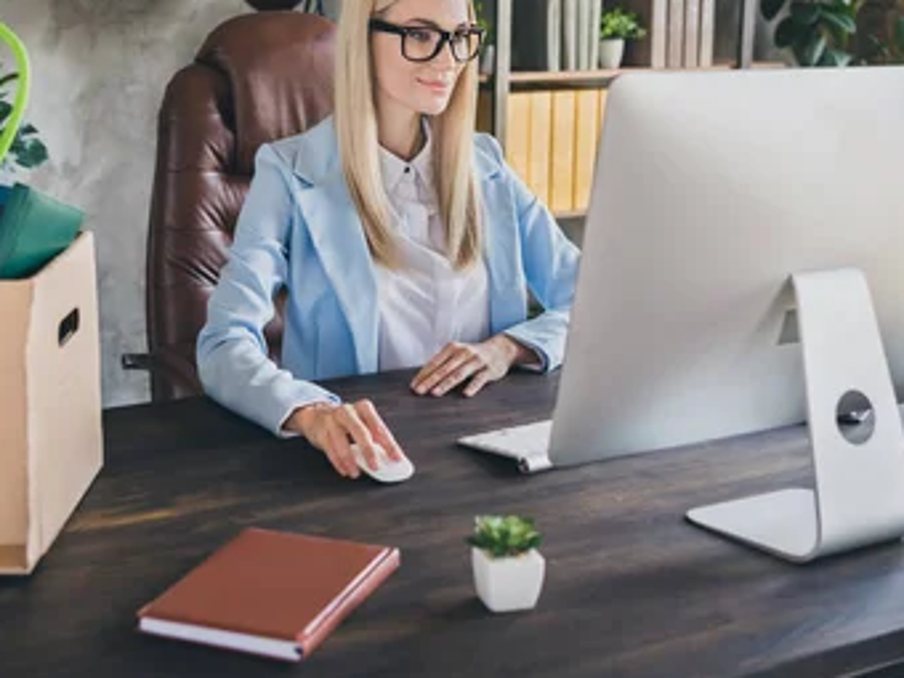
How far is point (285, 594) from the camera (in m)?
1.178
